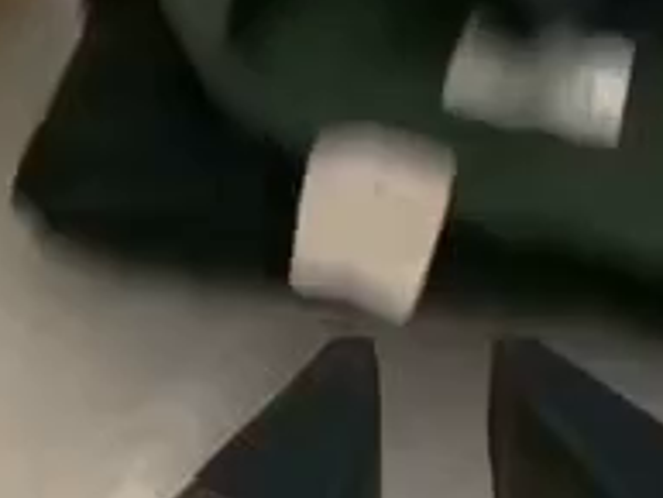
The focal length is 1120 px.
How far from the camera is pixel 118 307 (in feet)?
1.18

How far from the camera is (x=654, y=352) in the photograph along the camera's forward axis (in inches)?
15.09

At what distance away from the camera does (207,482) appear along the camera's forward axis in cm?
7.5

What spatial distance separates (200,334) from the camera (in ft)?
1.18

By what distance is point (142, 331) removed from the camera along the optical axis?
357mm

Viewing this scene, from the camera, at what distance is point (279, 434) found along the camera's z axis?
84 mm

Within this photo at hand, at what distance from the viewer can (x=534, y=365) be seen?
0.10 meters

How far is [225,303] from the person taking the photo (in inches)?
14.48

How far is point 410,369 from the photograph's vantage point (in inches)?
14.24
